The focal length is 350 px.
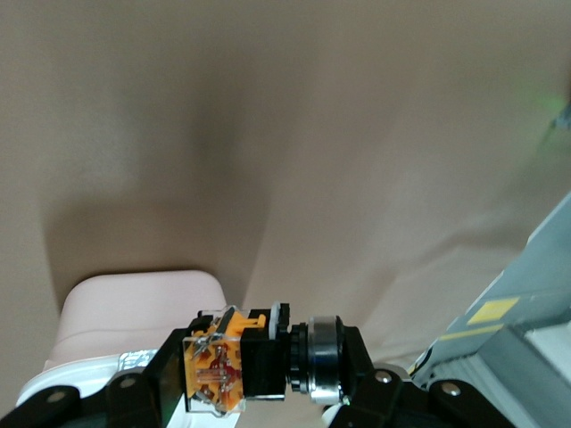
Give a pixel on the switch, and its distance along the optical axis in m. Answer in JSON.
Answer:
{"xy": [239, 360], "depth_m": 0.135}

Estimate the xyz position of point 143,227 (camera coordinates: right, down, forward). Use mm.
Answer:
(-173, 15, 414)

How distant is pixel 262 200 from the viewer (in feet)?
1.454

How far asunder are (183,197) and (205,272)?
0.414 feet

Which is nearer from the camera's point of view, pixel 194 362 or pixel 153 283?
pixel 194 362

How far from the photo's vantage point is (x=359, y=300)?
2.219ft

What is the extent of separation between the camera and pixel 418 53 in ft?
1.232

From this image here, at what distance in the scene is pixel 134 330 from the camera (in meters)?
0.367

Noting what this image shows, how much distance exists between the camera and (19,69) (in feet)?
0.904

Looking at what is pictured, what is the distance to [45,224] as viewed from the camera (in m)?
0.371

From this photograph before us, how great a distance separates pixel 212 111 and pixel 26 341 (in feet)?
1.377

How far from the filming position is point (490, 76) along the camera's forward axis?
427mm

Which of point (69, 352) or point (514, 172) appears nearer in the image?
point (69, 352)

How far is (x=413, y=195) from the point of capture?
52.3 centimetres

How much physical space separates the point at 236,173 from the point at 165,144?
0.087 metres

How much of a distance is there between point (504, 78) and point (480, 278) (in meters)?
0.500

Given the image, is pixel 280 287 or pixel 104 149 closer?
pixel 104 149

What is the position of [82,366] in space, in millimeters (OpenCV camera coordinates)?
(-188, 138, 313)
